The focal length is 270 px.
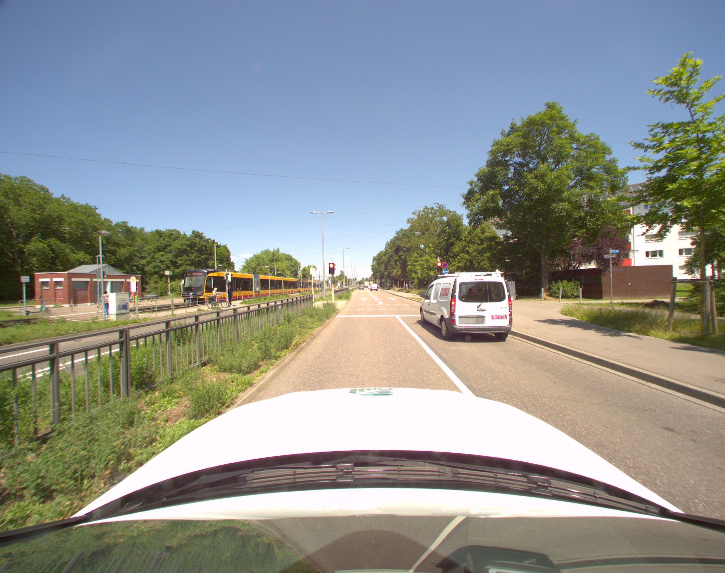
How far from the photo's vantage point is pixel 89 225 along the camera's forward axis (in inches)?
2146

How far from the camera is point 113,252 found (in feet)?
232

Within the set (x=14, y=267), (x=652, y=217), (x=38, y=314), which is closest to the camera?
(x=652, y=217)

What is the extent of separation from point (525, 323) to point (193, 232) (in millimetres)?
74782

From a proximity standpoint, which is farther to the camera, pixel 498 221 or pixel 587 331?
pixel 498 221

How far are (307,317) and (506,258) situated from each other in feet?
58.9

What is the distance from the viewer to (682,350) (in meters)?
5.27

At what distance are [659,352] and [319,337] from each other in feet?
24.5

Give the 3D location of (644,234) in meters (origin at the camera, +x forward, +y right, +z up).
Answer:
(7.36, 7.52, 1.37)

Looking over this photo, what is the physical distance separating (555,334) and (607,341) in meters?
1.10

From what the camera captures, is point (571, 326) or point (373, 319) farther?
point (373, 319)

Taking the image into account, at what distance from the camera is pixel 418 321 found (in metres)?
11.1

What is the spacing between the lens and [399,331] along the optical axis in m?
8.87

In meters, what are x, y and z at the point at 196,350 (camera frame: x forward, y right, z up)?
(5.06, -3.20, -1.21)

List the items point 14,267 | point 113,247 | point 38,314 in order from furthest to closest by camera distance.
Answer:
point 113,247
point 14,267
point 38,314

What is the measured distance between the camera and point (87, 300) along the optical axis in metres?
28.0

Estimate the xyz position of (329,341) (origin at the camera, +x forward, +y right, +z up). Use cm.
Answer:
(751, -105, -153)

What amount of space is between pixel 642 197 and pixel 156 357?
11.1m

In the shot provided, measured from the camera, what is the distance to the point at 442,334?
301 inches

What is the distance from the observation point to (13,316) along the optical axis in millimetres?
16544

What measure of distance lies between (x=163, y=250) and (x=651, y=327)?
75503 millimetres

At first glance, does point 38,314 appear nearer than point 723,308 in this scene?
No

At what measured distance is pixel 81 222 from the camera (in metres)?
53.2
